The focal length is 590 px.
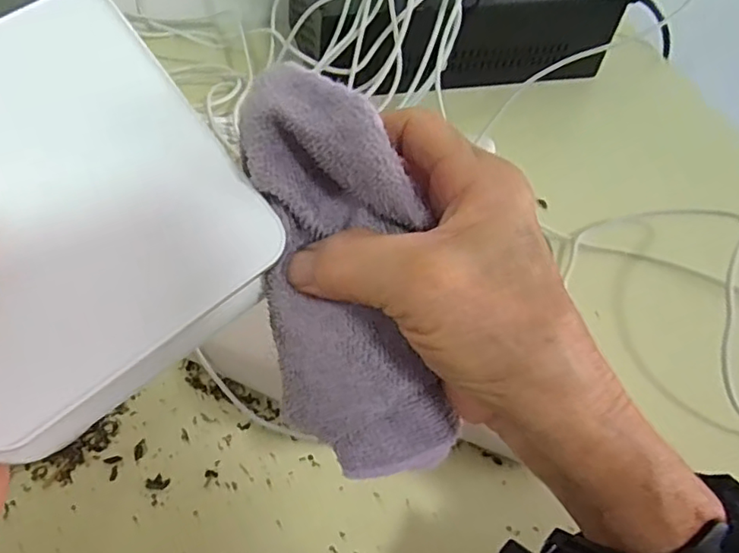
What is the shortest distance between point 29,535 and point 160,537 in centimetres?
6.2

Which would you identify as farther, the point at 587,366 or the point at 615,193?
the point at 615,193

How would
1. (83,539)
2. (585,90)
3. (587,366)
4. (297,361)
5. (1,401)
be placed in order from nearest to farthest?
(1,401) < (587,366) < (297,361) < (83,539) < (585,90)

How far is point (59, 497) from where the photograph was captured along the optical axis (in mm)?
272

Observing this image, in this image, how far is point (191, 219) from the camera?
0.205 metres

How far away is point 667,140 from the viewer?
56.9 centimetres

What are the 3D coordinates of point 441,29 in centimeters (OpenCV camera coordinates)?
(5.4, -19.4, 47.8)

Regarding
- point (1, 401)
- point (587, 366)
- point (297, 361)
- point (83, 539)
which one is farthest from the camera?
point (83, 539)

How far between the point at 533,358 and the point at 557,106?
50.3 centimetres

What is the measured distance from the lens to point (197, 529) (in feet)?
0.894

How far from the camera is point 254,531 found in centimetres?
27.6

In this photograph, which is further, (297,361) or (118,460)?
(118,460)

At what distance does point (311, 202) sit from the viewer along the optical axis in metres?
0.219

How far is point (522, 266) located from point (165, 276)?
0.394ft

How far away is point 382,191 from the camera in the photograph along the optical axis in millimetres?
208

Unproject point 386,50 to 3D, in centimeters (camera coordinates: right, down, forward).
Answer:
(1.0, -17.8, 47.4)

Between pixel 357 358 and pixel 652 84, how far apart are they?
1.571ft

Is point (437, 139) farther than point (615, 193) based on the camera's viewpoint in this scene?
No

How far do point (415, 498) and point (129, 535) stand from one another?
0.142 metres

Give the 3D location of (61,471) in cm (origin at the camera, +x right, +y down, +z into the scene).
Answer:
(-15.8, 10.0, 28.0)

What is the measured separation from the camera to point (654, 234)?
45.6 cm

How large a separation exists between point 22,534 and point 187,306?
16.4cm

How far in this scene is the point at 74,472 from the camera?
281mm
